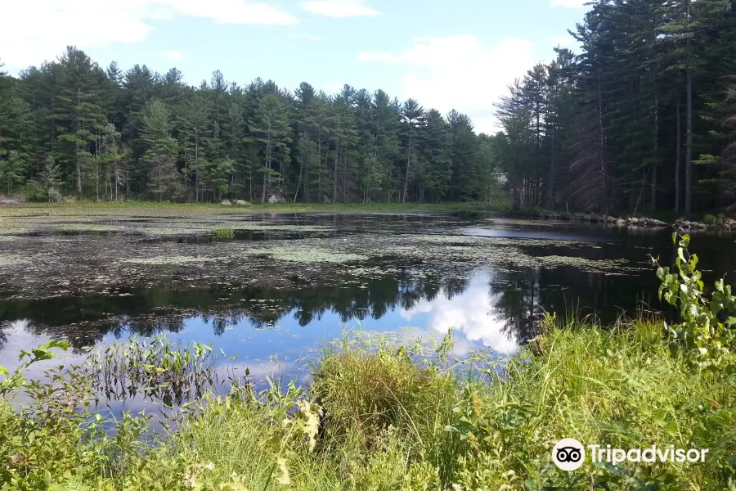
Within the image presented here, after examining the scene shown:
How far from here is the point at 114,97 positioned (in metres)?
59.1

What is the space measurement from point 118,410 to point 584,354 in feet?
15.8

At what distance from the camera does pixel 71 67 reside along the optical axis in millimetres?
53594

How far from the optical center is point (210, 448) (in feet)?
11.4

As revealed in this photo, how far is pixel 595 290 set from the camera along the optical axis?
37.3 feet

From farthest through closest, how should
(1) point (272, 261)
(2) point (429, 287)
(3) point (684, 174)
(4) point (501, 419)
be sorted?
1. (3) point (684, 174)
2. (1) point (272, 261)
3. (2) point (429, 287)
4. (4) point (501, 419)

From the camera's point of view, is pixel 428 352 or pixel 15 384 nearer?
pixel 15 384

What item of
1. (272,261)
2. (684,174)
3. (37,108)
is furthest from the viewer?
(37,108)

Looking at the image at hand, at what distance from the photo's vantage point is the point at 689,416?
8.24ft

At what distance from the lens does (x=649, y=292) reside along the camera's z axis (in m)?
11.1

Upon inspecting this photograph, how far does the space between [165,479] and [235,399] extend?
209cm

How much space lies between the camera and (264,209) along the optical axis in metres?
54.1

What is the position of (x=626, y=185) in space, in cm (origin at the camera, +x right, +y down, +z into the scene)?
(1878, -438, 3678)

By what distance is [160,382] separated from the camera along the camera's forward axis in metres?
5.83

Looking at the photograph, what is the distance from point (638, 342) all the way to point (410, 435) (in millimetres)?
3577

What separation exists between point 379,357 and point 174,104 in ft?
222

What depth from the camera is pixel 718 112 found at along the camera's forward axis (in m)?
27.2

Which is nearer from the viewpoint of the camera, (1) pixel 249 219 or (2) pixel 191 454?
(2) pixel 191 454

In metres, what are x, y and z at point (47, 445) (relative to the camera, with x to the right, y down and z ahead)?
(-1.85, 1.15, 2.92)

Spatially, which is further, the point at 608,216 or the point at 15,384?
the point at 608,216

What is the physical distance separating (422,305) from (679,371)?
20.8ft

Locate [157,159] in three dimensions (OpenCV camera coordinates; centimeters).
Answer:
(-2221, -901, 5328)

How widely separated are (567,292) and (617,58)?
3043cm
